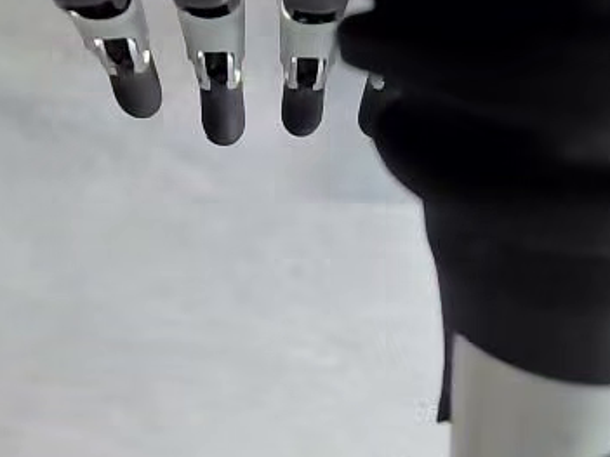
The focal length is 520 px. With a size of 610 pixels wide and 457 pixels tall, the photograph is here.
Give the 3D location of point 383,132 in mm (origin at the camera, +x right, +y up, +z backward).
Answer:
(11, 14, -74)

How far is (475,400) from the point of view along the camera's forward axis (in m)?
0.08

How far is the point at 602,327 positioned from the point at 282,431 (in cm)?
35.2

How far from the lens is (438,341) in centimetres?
31.7

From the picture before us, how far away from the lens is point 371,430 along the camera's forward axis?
0.38 metres

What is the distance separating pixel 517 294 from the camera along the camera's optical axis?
6.8cm

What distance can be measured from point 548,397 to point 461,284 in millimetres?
19

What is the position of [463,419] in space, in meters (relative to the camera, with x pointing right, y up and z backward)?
(0.026, -0.031, -0.091)

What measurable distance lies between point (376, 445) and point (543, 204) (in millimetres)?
370

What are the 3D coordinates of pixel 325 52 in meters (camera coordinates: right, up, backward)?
(0.006, 0.050, -0.147)

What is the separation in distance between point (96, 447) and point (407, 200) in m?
0.32

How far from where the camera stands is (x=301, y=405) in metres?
0.37

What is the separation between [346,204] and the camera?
9.99 inches

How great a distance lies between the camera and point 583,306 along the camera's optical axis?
0.215 feet

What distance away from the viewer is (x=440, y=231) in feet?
0.24

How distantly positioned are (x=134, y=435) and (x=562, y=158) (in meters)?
0.41

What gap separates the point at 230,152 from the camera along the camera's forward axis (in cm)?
23.8
